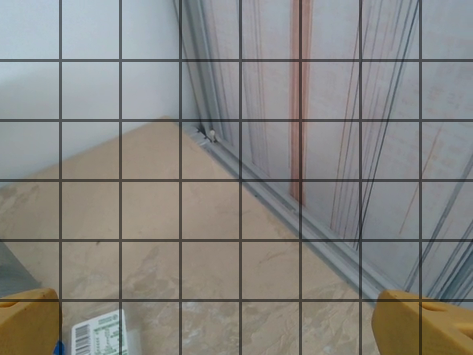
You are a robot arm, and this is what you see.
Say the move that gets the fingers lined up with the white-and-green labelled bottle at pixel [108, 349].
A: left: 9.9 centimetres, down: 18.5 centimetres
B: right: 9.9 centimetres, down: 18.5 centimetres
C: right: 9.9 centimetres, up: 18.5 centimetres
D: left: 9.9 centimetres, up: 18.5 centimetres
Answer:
A
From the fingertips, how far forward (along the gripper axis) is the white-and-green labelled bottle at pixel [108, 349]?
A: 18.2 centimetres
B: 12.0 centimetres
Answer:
B
